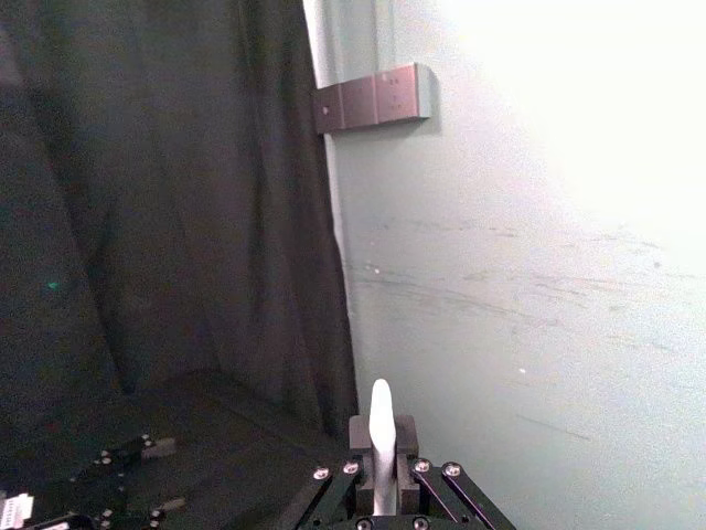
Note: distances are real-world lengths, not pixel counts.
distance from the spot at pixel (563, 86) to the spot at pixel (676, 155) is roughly 6.7 in
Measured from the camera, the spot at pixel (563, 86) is 23.8 in away.
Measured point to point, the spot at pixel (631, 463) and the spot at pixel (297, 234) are 28.4 in apart.
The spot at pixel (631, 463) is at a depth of 25.9 in.
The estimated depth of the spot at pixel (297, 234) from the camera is 37.3 in.
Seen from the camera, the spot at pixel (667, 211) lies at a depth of 21.8 in.
